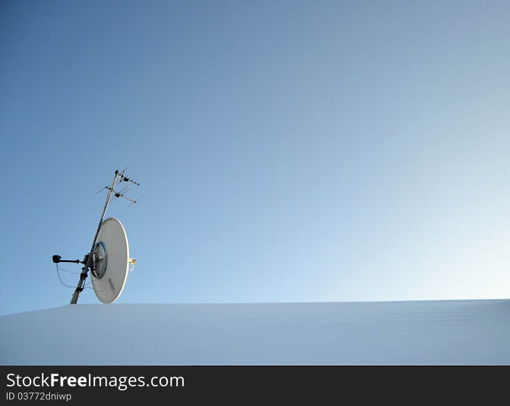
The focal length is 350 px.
Prompt: Whats the length of the satellite dish
I need it in m. Leave out the unit.
Response: 1.15

